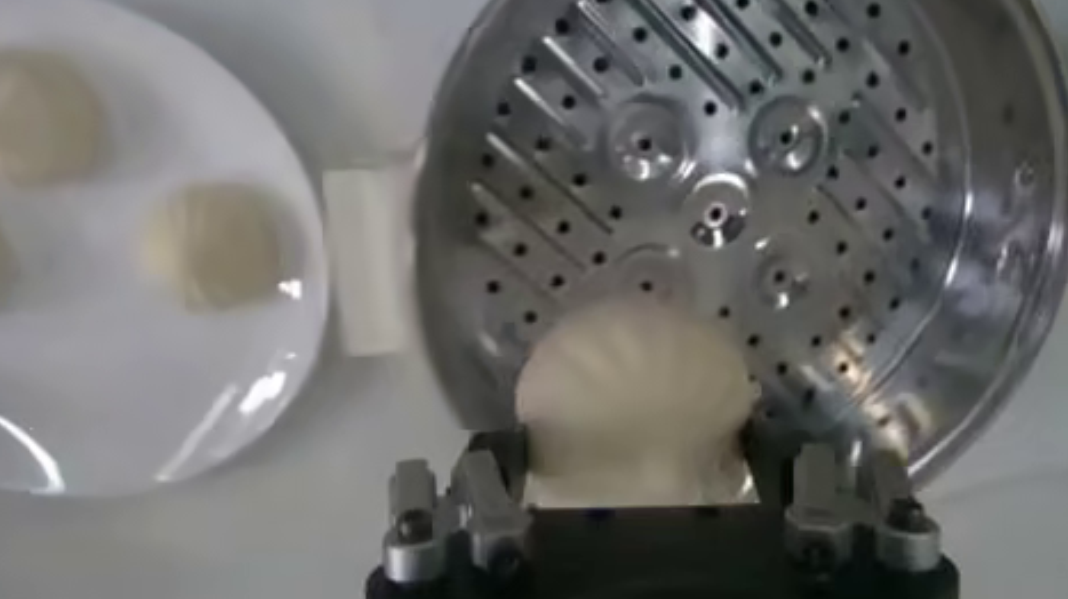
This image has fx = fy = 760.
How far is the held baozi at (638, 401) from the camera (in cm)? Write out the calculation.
Real size ≈ 7.7 cm
Edge pixels: (515, 401), (755, 401)
Apparent size = 755 - 515 = 240 px
Depth = focal length * real size / apparent size = 760 * 7.7 / 240 = 24.4 cm
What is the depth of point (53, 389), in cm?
49.2
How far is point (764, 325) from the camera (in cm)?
40.5
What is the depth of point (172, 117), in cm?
45.4
